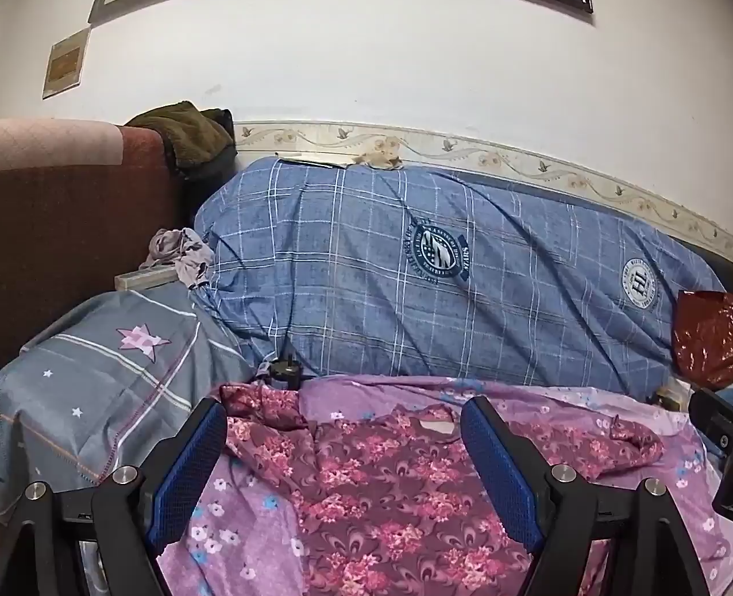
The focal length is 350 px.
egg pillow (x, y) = No egg pillow in view
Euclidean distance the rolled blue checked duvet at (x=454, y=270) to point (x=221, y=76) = 91.7 cm
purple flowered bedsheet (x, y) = (x=247, y=563)
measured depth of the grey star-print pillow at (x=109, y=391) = 38.4 cm
